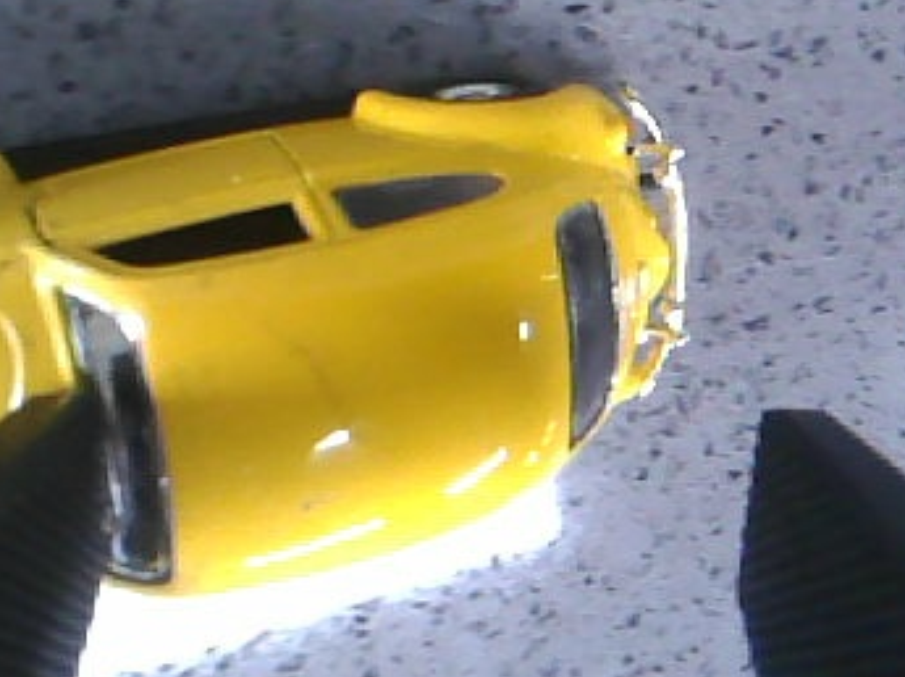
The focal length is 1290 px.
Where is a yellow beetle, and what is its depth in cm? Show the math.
Location: (350, 326)
Endpoints: (144, 151), (208, 590)
Apparent span = √((208 - 144)² + (590 - 151)²) = 444 px
True span ≈ 4.1 cm
Depth = focal length × true span / apparent span = 1290 × 4.1 / 444 = 11.9 cm
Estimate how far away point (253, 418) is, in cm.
11.5
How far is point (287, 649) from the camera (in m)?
0.164
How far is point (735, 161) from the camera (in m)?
0.172
